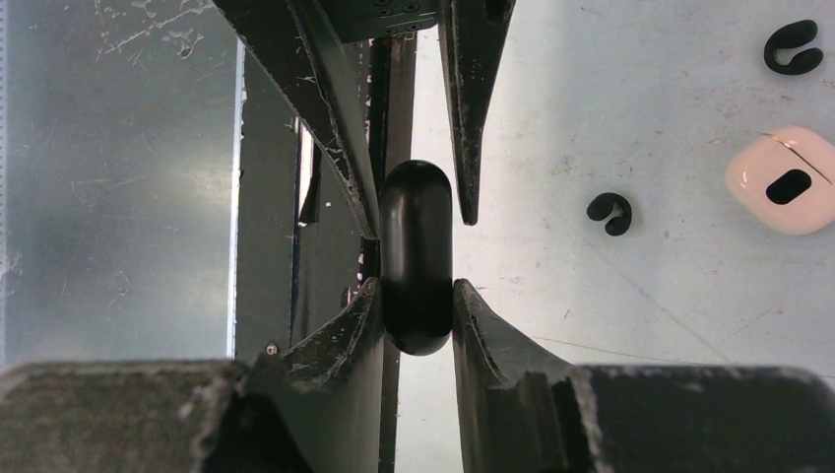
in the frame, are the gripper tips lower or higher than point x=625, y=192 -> lower
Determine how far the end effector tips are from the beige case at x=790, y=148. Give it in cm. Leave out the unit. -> 20.5
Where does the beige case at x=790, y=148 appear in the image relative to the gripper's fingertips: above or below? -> above
